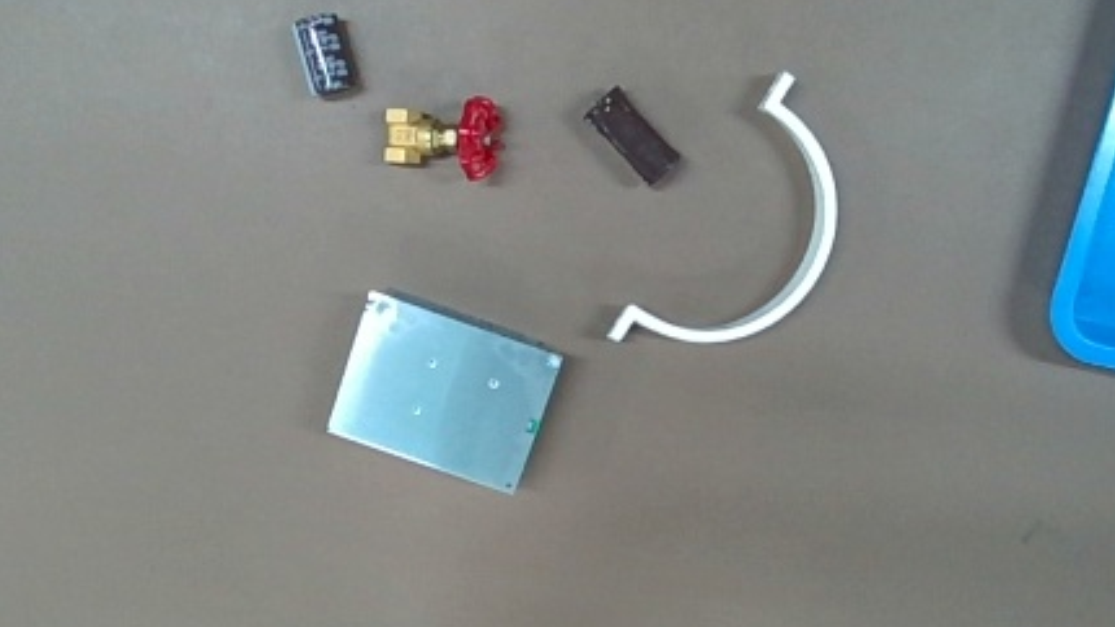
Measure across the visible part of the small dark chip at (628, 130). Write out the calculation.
Physical span ≈ 6.3 cm
Opposite edges: (599, 99), (669, 173)
Apparent span = √((669 - 599)² + (173 - 99)²) = 102 px
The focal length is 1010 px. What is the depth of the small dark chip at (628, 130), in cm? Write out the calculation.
Distance = focal length × physical span / apparent span = 1010 × 6.3 / 102 = 62.4 cm
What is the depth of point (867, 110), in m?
0.639
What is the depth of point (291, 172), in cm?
66.5
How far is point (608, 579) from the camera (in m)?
0.703
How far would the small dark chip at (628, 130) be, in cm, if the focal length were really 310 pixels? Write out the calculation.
Distance = focal length × physical span / apparent span = 310 × 6.3 / 102 = 19.1 cm
